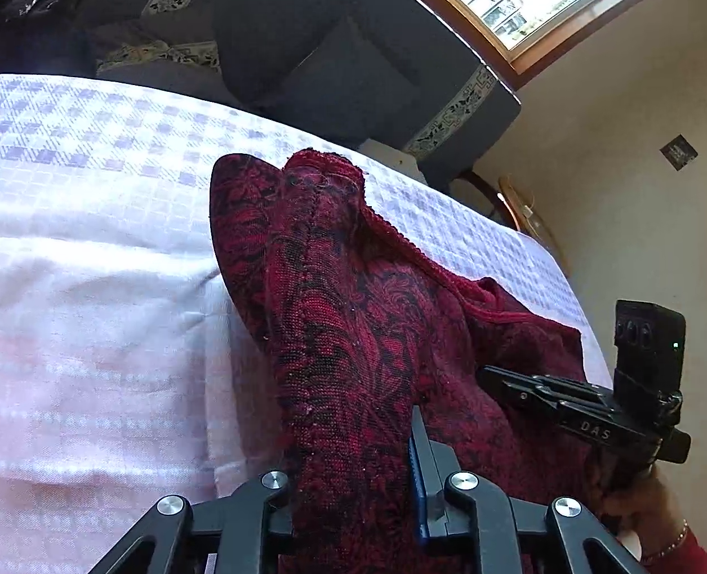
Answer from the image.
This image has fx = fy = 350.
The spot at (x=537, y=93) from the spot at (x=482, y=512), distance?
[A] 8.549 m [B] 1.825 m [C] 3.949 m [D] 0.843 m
[B]
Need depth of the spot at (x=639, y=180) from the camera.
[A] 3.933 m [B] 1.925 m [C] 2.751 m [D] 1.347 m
[D]
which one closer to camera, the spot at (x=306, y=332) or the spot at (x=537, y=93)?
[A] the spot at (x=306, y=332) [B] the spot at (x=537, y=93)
[A]
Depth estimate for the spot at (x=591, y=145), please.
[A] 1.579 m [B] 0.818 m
[A]
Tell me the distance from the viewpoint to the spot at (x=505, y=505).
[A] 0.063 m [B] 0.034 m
[A]
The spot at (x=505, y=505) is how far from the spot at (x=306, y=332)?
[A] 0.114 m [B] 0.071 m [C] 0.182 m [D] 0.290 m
[B]
